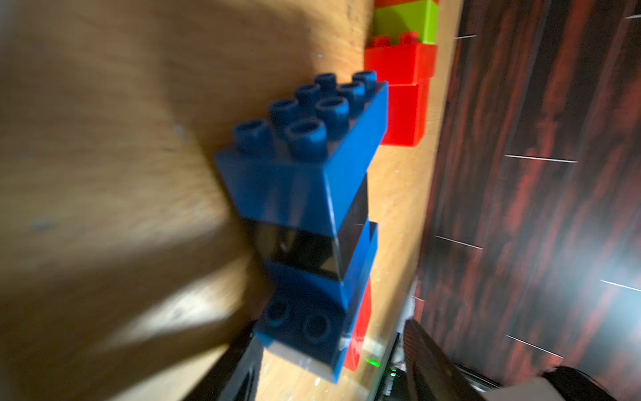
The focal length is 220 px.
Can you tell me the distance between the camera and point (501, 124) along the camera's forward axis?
485mm

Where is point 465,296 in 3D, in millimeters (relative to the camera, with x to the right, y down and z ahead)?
(389, 250, 633)

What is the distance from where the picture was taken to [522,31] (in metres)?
0.431

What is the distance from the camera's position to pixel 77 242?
1.63 inches

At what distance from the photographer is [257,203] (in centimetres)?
6.1

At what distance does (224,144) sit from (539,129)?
61.7 centimetres

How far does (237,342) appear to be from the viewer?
7.8 centimetres

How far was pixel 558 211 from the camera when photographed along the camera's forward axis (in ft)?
1.564

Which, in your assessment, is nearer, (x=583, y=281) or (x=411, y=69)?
(x=411, y=69)

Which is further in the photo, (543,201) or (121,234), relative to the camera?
(543,201)

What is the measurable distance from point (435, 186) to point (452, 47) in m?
0.293

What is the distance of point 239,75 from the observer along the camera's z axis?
0.063m

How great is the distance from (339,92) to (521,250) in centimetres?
66.4

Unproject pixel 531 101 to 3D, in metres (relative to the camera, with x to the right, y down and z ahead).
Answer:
(0.410, -0.190, 0.451)

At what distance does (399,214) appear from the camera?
0.333 m

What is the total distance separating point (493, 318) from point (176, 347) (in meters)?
0.783

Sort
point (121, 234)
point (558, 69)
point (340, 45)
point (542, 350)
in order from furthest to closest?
point (542, 350), point (558, 69), point (340, 45), point (121, 234)

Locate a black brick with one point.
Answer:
(305, 250)
